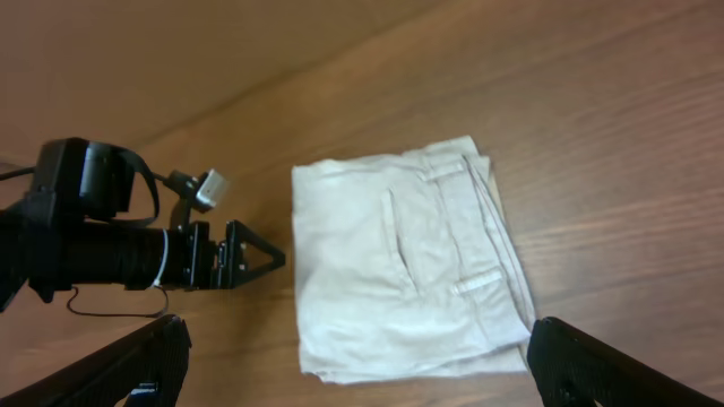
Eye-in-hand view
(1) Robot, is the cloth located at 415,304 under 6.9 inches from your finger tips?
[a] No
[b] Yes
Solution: a
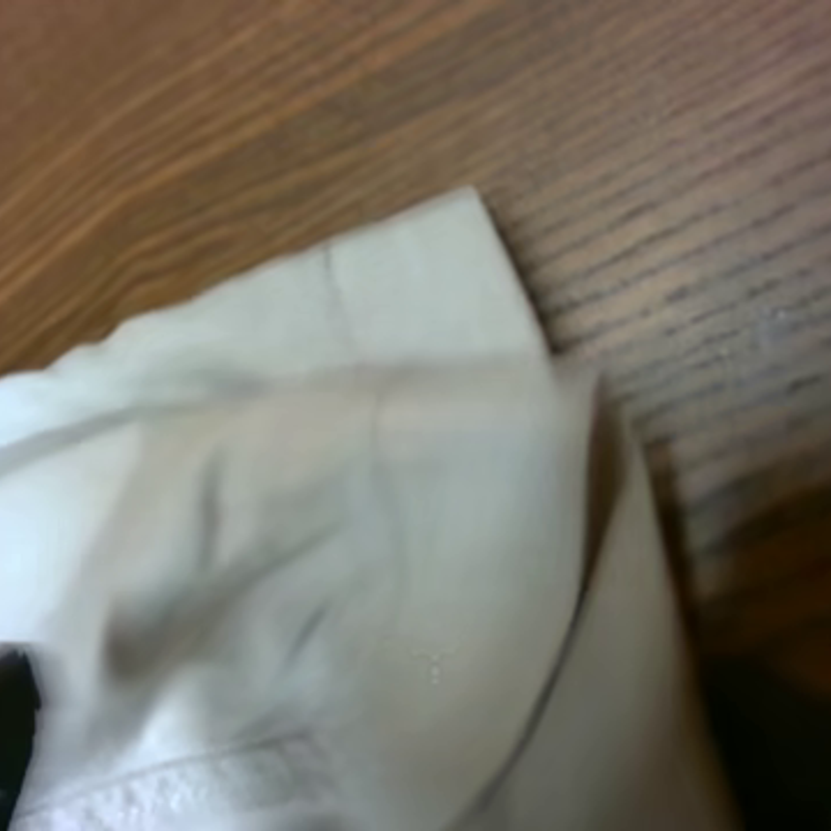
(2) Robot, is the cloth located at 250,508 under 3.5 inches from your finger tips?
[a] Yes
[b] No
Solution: a
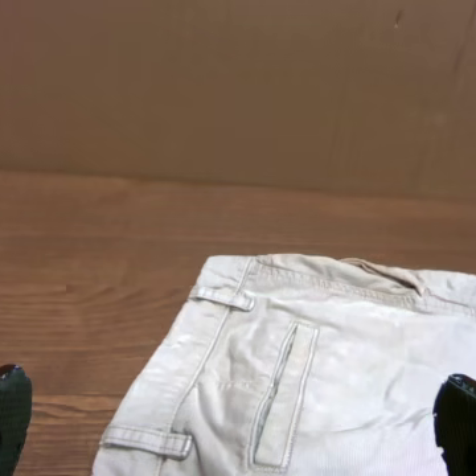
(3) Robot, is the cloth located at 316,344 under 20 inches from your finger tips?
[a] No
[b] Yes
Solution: b
